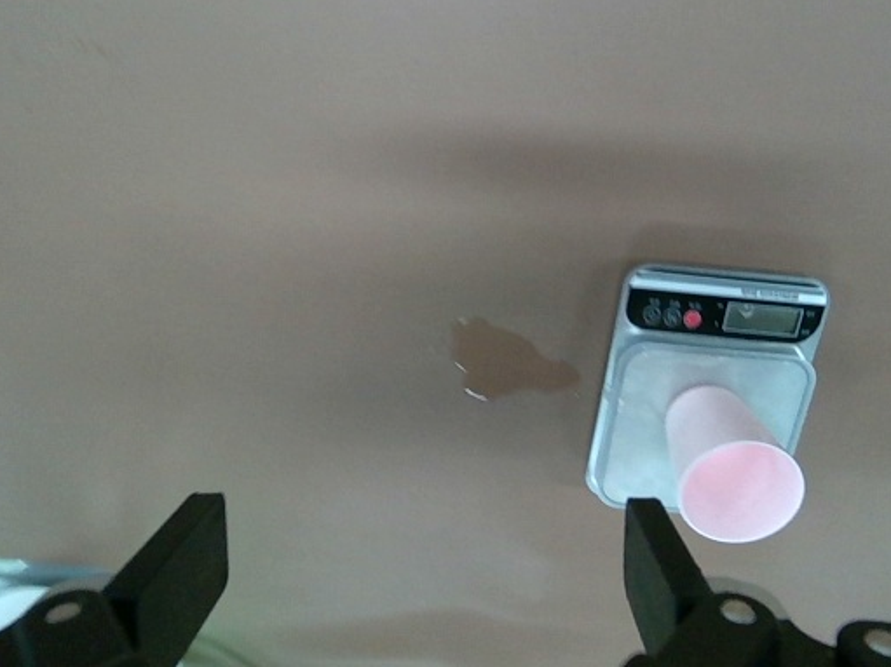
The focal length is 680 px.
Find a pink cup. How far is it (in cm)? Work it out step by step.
Pixel: (741, 488)
Edge pixels: (667, 406), (774, 530)
Apparent size = sqrt((774 - 667)**2 + (530 - 406)**2) = 164 px
Actual size ~ 10.3 cm
Distance = focal length * actual size / apparent size = 680 * 10.3 / 164 = 42.7 cm
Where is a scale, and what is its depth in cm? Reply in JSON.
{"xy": [738, 331], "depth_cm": 48.0}
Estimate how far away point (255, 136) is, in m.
0.458
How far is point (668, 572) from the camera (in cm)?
11.7
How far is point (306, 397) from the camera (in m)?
0.533
